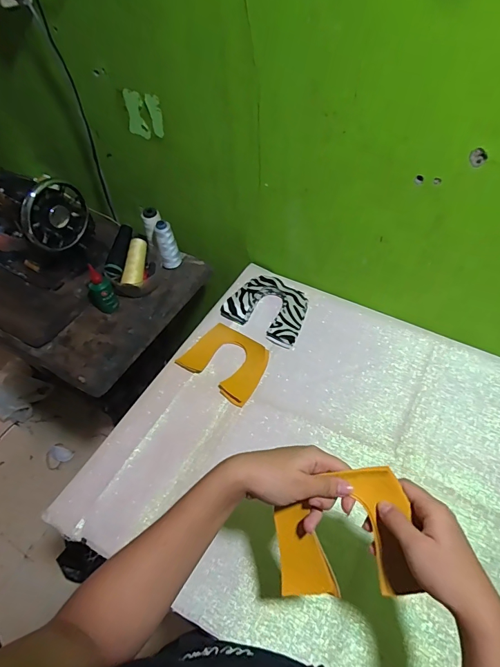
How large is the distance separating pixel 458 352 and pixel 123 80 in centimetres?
80.7

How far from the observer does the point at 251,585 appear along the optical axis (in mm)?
520

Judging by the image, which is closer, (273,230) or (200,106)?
(200,106)

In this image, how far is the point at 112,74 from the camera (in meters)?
0.730

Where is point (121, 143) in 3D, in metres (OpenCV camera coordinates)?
(-0.278, -0.412, 0.841)

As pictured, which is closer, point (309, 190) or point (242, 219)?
point (309, 190)

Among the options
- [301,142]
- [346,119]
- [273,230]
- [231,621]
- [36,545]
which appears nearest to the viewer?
[231,621]

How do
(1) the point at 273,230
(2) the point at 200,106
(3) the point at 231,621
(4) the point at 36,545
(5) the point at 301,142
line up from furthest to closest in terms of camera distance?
(4) the point at 36,545 > (1) the point at 273,230 > (2) the point at 200,106 > (5) the point at 301,142 > (3) the point at 231,621

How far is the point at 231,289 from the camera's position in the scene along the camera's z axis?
2.697 ft

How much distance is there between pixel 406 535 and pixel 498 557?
0.311 meters

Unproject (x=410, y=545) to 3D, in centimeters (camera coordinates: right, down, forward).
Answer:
(13.4, 17.8, 32.3)

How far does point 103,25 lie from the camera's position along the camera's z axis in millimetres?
672

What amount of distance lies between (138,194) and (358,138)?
0.539m

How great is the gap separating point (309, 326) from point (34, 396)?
122.2cm

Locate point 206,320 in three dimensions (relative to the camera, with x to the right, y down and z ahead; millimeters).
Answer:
(-88, -27, 780)

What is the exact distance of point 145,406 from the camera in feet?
2.213

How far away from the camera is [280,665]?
37.0 cm

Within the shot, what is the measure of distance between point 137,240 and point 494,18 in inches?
26.78

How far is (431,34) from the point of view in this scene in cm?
45.0

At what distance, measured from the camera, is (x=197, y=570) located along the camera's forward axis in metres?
0.524

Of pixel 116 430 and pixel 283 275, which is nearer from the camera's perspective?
pixel 116 430

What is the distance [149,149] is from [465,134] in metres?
0.592

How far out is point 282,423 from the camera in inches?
25.95
